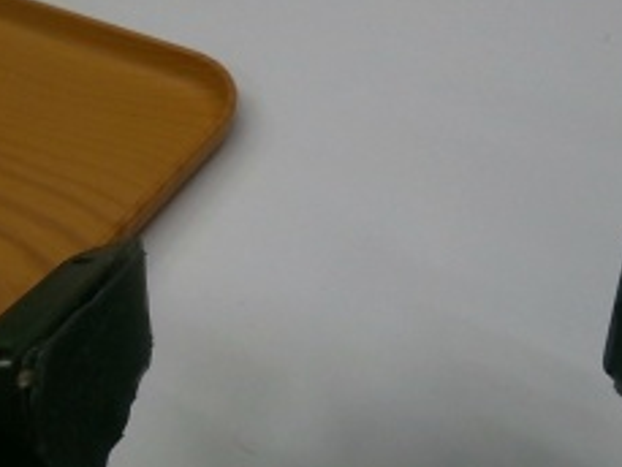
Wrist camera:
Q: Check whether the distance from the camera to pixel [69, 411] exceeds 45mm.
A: yes
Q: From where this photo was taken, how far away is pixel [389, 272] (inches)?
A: 7.3in
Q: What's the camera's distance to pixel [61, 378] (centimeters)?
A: 6.9cm
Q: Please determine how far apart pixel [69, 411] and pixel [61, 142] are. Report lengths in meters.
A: 0.170m
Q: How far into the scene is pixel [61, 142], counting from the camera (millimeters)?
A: 218mm
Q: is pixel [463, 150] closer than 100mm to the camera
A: no
